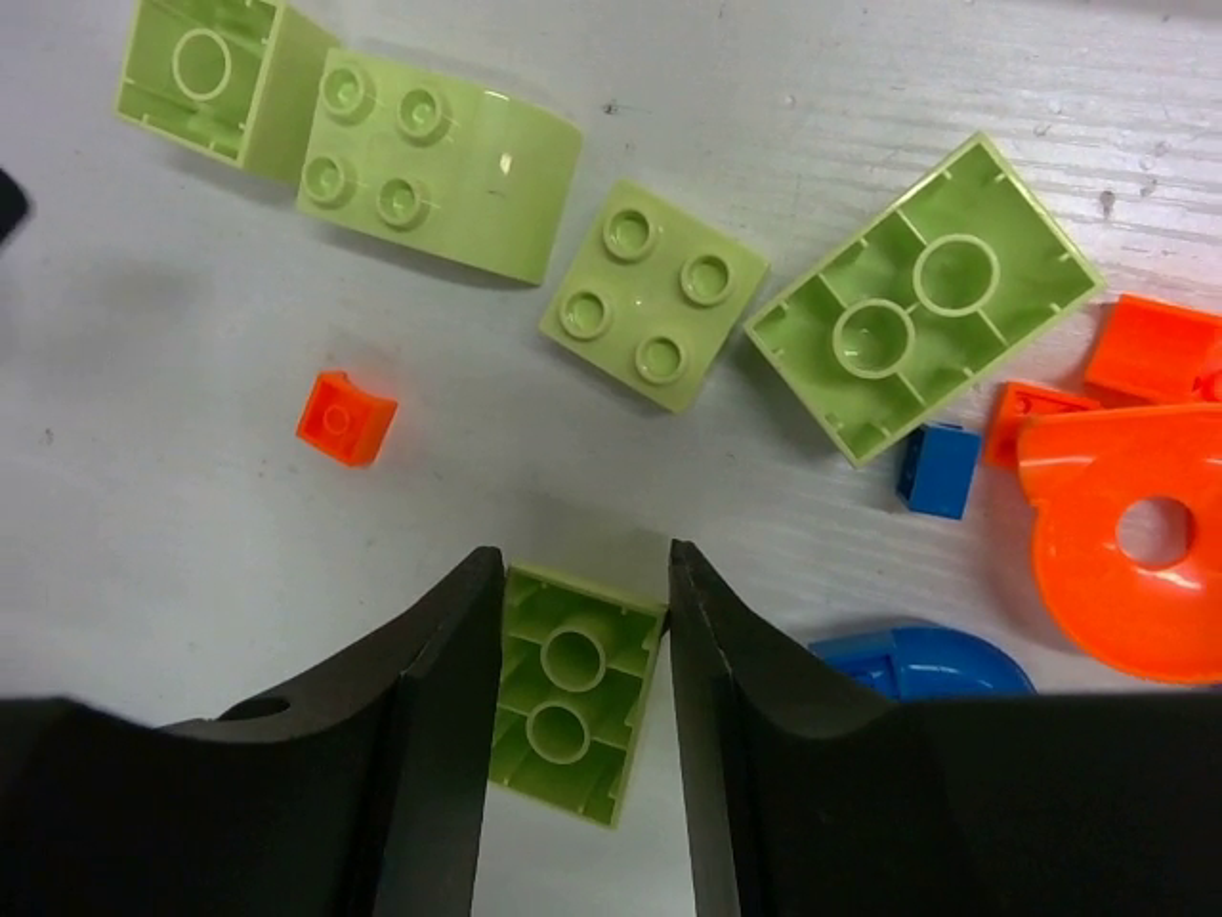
To move the tiny orange cube at (346,415) to the centre of the picture, should it be slid right or left?
right

Looking from the bottom of the picture upward, is the upside-down lime-green lego at (569,717) seen earlier than the tiny orange cube at (346,415)?
yes

Looking through the back of a transparency of this image, is the upside-down lime-green lego at (569,717) on the left or right of the tiny orange cube at (346,415)?
left

Which of the tiny orange cube at (346,415) or the upside-down lime-green lego at (569,717) sits with a smaller gap to the image's lower border?
the upside-down lime-green lego

If things can only be pushed leftward in the camera's view, which of the tiny blue brick at (940,470) or the upside-down lime-green lego at (569,717) should be pushed to widen the gap between them?
the upside-down lime-green lego

